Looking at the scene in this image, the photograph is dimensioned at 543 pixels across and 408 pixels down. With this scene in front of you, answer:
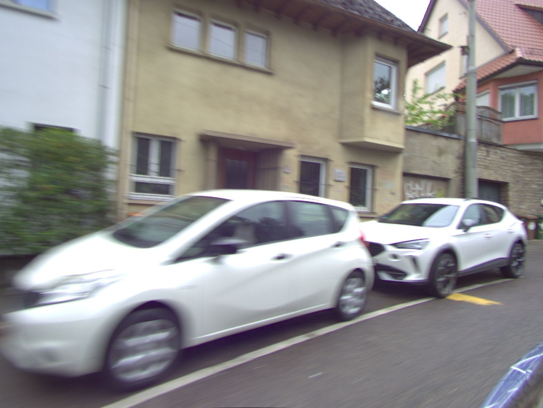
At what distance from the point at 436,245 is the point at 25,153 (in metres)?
6.08

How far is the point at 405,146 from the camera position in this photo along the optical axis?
32.6 ft

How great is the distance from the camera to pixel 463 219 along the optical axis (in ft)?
19.5

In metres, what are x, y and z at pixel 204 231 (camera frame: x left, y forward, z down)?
(0.59, 2.93, 0.23)

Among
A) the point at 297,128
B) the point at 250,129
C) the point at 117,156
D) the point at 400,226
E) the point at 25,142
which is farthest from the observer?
the point at 297,128

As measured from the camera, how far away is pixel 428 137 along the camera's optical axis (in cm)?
1167

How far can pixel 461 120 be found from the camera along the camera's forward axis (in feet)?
41.7

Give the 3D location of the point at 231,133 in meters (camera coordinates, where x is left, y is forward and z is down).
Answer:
(0.89, 7.34, -1.49)

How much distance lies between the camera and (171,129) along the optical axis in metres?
7.32

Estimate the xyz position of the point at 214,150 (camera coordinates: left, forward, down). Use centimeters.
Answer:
(126, 740, -115)

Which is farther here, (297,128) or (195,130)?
(297,128)

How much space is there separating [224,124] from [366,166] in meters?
4.55

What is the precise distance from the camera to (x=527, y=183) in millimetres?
13881

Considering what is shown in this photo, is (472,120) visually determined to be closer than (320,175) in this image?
No

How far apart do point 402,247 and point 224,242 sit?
8.91 ft

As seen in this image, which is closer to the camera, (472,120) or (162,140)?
(162,140)

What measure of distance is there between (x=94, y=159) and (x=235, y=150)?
382 cm

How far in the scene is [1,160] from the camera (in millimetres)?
4915

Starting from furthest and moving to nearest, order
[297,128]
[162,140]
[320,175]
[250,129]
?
1. [320,175]
2. [297,128]
3. [250,129]
4. [162,140]

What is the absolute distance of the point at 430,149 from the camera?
38.4 feet

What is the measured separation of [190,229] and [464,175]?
481 inches

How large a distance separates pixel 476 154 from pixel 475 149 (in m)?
0.17

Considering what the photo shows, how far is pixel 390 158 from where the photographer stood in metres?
10.2
